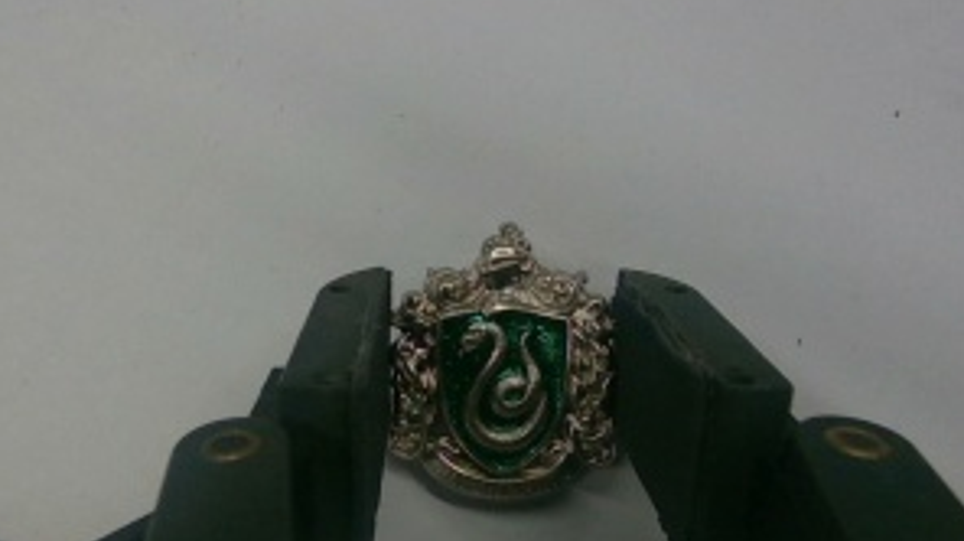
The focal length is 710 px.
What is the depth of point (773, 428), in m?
0.070
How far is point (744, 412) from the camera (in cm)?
6.9
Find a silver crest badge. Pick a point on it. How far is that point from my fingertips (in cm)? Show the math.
Where the fingertips would meet: pixel (497, 327), depth ≈ 11.2 cm
Silver crest badge: pixel (503, 343), depth ≈ 8.5 cm
Ahead = object depth - fingertip depth = 8.5 - 11.2 = -2.7 cm
Right of the fingertips ≈ -0.1 cm
Down from the fingertips ≈ 0.0 cm
Total distance = √(ahead² + right² + down²) = √((-2.7)² + (-0.1)² + 0.0²) = 2.7 cm
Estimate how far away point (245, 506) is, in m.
0.060
